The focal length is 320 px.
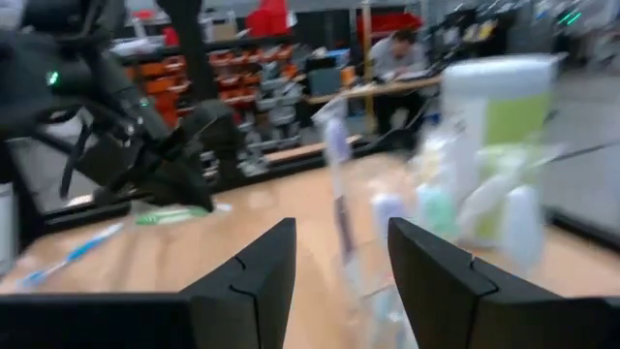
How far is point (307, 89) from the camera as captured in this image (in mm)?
2314

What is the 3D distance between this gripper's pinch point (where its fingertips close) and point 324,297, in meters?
0.260

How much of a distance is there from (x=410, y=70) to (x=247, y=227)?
258.0cm

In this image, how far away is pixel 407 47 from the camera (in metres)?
2.946

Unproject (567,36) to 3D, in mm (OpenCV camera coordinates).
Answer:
(3556, -1945, 4312)

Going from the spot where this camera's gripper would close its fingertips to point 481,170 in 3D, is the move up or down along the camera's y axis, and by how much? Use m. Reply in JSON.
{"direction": "up", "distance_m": 0.025}

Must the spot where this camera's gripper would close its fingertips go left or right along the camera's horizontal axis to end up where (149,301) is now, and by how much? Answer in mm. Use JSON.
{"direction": "left", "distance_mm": 29}

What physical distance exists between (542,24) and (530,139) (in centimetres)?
508.9

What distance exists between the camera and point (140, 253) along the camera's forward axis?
0.470 m

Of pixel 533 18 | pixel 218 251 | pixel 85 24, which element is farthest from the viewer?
pixel 533 18

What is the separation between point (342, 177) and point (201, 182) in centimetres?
18.3

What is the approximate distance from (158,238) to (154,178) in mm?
210

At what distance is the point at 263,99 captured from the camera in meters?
2.212

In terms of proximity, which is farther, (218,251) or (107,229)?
(107,229)

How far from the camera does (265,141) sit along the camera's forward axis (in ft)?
7.692

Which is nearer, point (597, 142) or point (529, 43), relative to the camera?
point (597, 142)

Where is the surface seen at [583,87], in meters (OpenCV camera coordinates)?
(4.159, -1.352, 4.737)

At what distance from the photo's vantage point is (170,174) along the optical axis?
0.339 m

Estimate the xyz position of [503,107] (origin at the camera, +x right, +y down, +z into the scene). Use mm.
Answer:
(194, -70, 314)

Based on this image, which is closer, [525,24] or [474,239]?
[474,239]

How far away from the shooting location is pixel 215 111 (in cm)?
33.0

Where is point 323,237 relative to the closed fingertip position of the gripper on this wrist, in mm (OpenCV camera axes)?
(6, 69, 343)

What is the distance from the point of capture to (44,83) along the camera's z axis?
243 mm

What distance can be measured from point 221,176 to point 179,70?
1.972m

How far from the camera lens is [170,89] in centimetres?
230.7

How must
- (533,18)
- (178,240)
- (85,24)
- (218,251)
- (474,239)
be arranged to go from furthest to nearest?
(533,18) → (178,240) → (218,251) → (474,239) → (85,24)

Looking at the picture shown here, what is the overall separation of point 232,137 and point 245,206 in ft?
0.458
